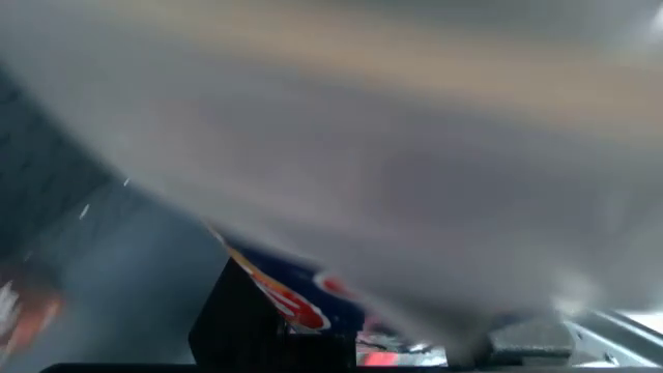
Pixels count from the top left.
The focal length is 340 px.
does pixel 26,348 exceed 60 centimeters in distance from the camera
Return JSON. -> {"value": false}
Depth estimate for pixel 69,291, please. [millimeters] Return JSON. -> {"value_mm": 309}
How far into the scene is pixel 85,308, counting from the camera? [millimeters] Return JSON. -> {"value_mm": 305}
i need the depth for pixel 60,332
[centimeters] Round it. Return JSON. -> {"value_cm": 29}
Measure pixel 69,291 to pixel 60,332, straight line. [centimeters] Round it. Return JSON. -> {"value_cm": 3}
